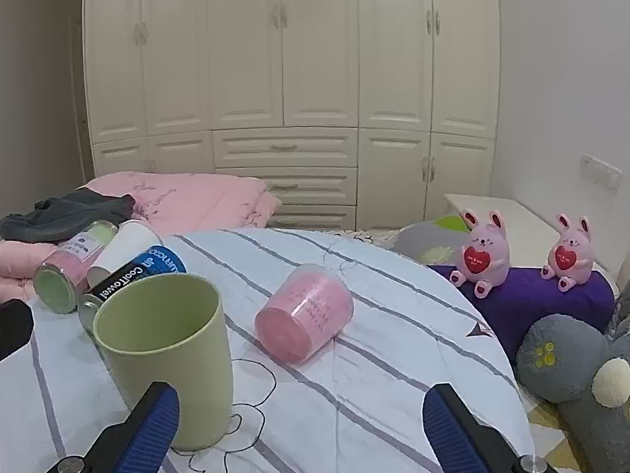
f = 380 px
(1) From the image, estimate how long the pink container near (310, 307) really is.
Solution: 8.7 centimetres.
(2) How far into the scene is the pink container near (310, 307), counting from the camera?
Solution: 30.6 centimetres.
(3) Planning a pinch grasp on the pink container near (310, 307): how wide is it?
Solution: 5.8 centimetres.
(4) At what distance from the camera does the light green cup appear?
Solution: 24.9 centimetres.
